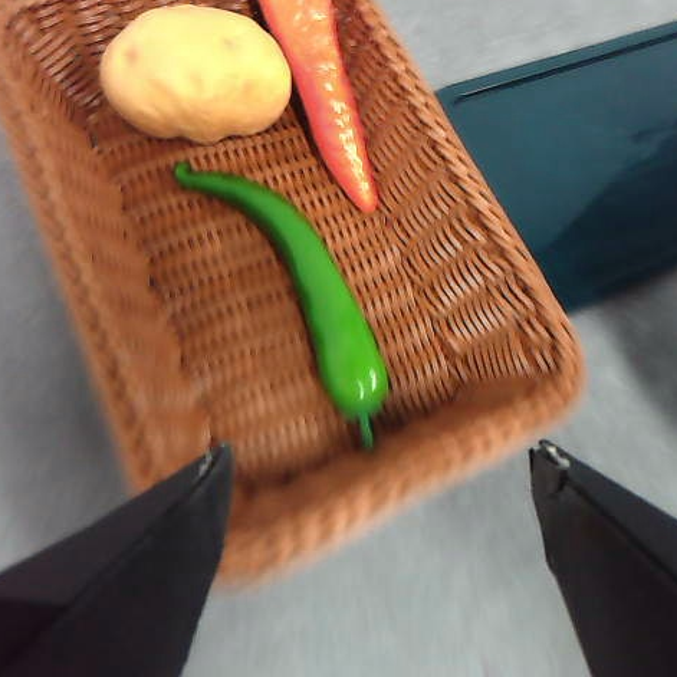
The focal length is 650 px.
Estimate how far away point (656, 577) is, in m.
0.085
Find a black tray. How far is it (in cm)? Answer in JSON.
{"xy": [631, 153], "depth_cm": 42.1}
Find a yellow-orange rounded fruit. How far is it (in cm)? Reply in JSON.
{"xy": [193, 72], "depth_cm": 31.3}
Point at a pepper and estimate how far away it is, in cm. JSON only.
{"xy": [324, 295], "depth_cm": 30.7}
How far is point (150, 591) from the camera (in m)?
0.094
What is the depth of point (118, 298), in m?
0.282
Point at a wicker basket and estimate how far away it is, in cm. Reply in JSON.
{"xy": [56, 260], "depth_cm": 27.0}
